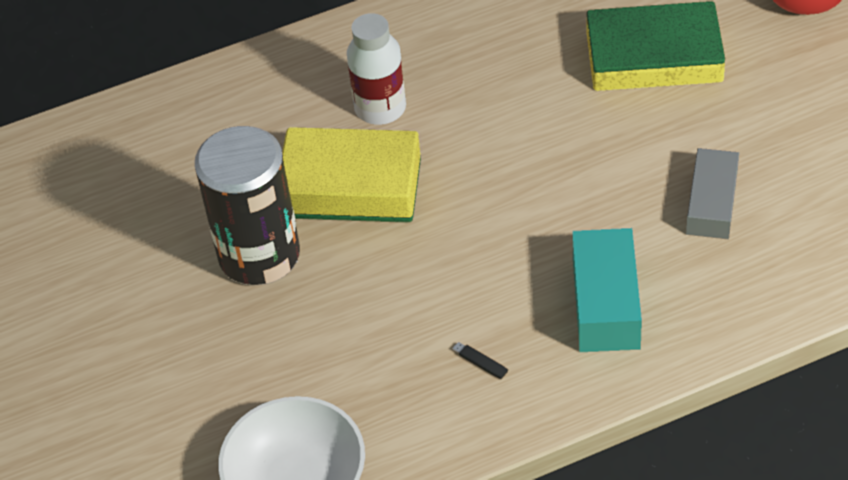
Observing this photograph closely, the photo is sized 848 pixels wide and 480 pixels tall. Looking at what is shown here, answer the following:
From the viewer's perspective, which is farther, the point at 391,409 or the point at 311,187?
the point at 311,187

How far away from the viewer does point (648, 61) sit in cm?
155.1

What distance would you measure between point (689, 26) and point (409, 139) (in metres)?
0.264

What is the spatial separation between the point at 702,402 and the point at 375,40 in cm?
38.9

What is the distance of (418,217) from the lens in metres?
1.500

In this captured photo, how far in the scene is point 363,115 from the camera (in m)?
1.563

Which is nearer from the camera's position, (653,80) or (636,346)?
(636,346)

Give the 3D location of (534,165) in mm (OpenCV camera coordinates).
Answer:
(91, -61, 1526)

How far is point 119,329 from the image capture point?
1.450 metres

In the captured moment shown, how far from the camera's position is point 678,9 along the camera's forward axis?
1.586 m

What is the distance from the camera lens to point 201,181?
1385mm

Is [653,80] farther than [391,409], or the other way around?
[653,80]

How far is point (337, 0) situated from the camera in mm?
2858

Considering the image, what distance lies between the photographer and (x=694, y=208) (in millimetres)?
1456

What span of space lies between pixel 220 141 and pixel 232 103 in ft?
0.644

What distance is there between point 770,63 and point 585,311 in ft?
1.084

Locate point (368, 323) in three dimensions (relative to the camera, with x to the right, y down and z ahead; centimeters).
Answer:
(-4.3, 6.4, 143.8)

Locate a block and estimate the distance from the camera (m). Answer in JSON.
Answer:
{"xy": [606, 290], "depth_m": 1.395}
